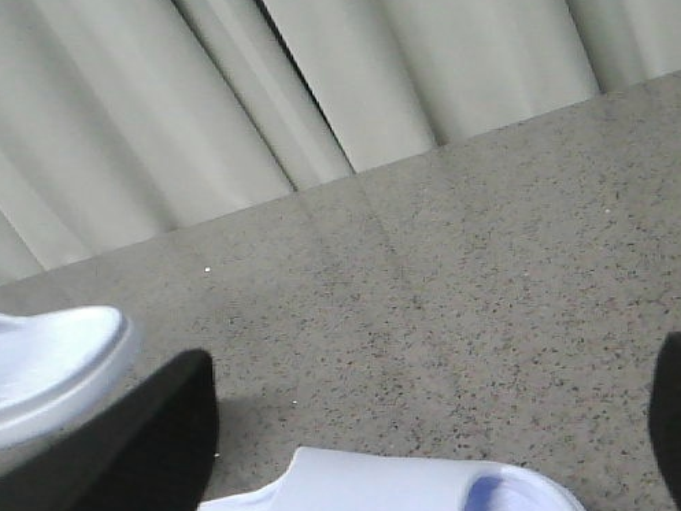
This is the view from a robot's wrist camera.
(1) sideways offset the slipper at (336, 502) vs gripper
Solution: Left: 37 mm.
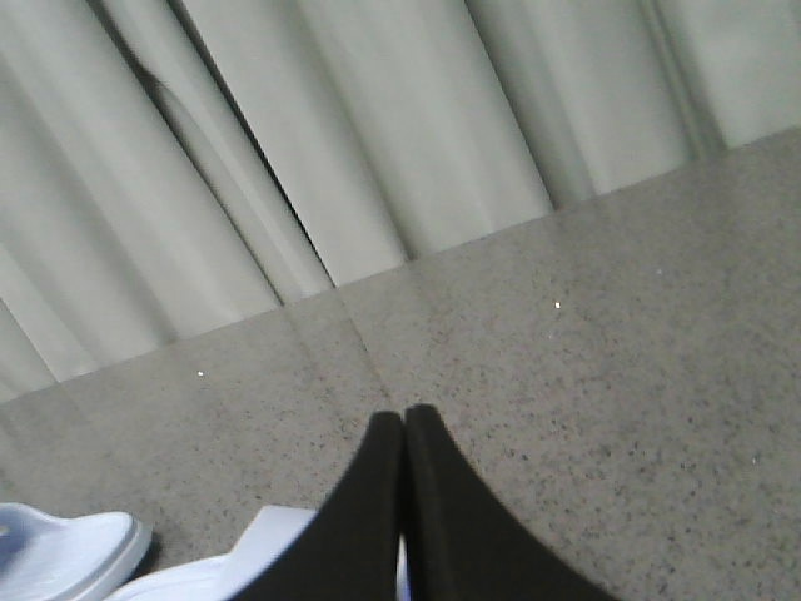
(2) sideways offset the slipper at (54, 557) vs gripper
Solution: Left: 235 mm.
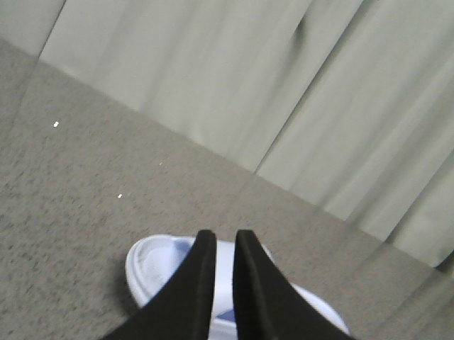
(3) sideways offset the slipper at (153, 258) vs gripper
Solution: Left: 60 mm.
